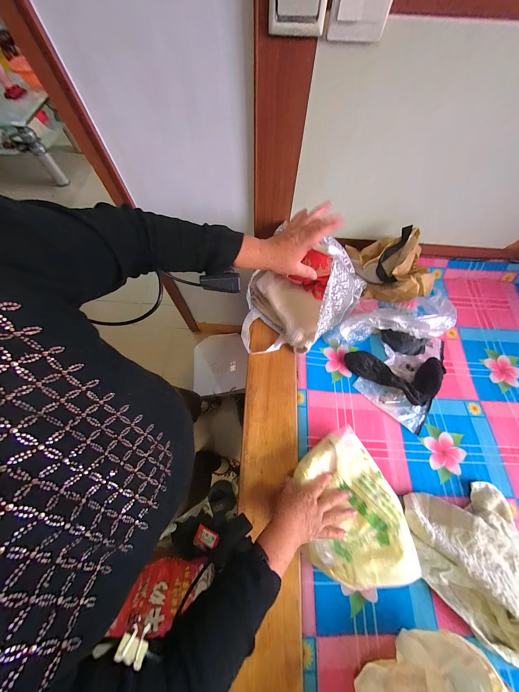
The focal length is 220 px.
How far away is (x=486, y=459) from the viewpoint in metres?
0.554

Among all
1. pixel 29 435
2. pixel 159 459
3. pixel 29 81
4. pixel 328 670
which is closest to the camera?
pixel 29 435

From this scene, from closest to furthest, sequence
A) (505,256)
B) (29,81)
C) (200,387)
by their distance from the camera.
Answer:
(505,256)
(200,387)
(29,81)

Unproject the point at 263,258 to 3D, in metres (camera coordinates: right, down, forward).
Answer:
(0.007, -0.148, 0.378)

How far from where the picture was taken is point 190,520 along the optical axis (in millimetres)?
1076

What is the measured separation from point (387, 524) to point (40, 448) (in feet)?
1.764

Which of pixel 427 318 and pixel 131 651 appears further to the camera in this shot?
pixel 427 318

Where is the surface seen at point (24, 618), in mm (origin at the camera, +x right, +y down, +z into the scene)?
(-142, 165, 134)

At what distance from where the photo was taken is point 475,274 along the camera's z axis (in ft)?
2.482

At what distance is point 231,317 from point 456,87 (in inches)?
41.43

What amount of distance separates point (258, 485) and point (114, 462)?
0.367 meters

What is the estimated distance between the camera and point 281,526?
14.37 inches

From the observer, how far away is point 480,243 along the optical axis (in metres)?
0.687

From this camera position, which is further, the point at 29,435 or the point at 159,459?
the point at 159,459

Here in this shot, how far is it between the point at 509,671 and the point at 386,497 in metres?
0.382

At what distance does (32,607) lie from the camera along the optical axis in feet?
0.459

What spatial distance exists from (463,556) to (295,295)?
0.624 m

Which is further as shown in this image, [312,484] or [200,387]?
[200,387]

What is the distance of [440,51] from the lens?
35.9 centimetres

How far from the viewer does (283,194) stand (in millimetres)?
638

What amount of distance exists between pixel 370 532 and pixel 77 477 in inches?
19.19

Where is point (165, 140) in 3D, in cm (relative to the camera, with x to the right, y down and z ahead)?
(-23.8, -52.2, 56.5)

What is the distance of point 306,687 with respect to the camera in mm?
392
